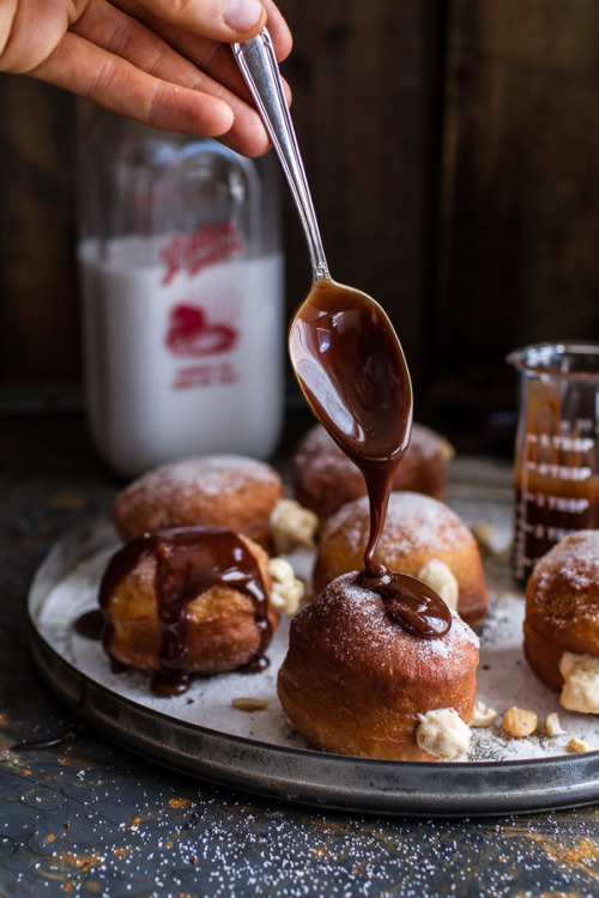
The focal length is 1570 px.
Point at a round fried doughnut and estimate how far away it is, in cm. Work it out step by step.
Pixel: (371, 675)
Edges: (285, 659), (475, 695)
Size in pixels = sqrt((475 - 285)^2 + (695 - 659)^2) = 193 px
Actual size ≈ 6.5 cm
Depth = focal length * actual size / size in pixels = 1570 * 6.5 / 193 = 52.9 cm
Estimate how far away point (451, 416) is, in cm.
86.2
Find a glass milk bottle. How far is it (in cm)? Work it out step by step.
Pixel: (179, 297)
Edges: (161, 132), (193, 451)
Size in pixels = sqrt((193 - 161)^2 + (451 - 132)^2) = 321 px
Actual size ≈ 16.5 cm
Depth = focal length * actual size / size in pixels = 1570 * 16.5 / 321 = 80.7 cm
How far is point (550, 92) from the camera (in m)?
0.880
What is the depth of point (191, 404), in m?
0.810
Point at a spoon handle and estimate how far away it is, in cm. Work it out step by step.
Pixel: (280, 134)
Edges: (252, 41), (326, 275)
Size in pixels = sqrt((326 - 252)^2 + (275 - 41)^2) = 245 px
Actual size ≈ 9.0 cm
Depth = focal length * actual size / size in pixels = 1570 * 9.0 / 245 = 57.7 cm
